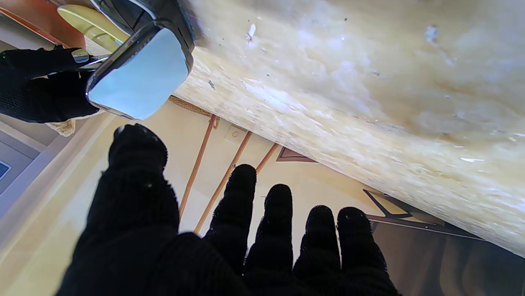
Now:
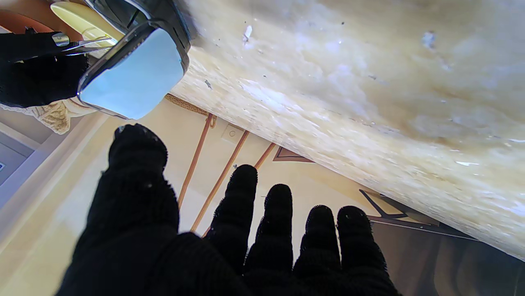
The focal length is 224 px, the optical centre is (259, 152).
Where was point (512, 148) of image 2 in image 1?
[517, 142]
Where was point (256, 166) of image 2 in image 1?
[258, 166]
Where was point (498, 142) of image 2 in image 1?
[502, 137]
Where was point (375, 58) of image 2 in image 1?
[378, 54]
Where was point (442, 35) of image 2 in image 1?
[444, 30]
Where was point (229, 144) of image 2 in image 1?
[232, 145]
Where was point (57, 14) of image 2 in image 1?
[63, 16]
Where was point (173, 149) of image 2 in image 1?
[176, 151]
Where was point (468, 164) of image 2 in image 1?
[472, 161]
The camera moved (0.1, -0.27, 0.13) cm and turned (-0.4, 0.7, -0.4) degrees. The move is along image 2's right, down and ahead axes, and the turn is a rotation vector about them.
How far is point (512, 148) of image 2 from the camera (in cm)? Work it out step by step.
In image 1: (517, 142)
Lens distortion: too large to triangulate
Depth by eye ≈ 11.4 cm
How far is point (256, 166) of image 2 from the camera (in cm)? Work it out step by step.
In image 1: (258, 166)
Lens distortion: small
With the camera's turn undone = (258, 166) rotated by (0.4, -0.7, 0.4) degrees = (255, 164)
Disparity in y = 164 − 166 = -2 px, too small to triangulate
Depth by eye ≈ 52.4 cm
